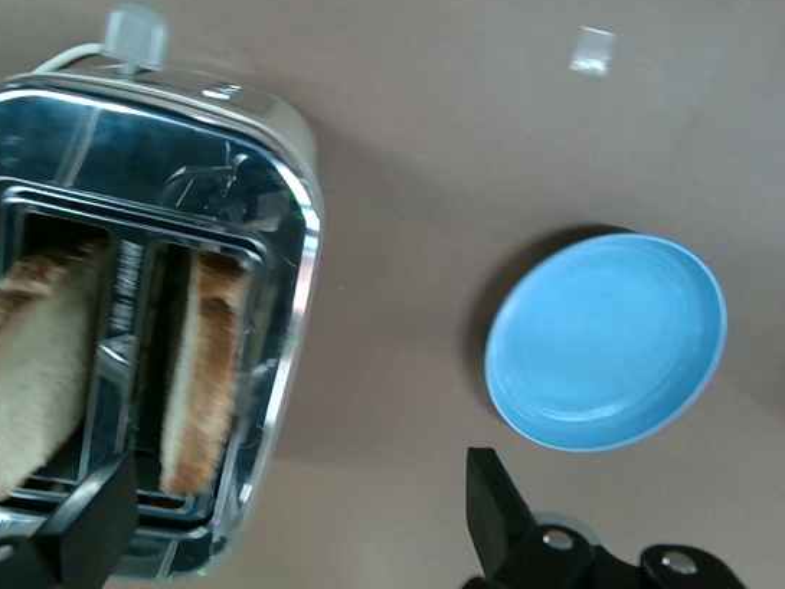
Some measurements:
**Should the operator aim the camera further left or right to push the toaster out of the frame sooner?**
right

**Rotating the image by a full turn, which half holds the toaster, left or right?**
left

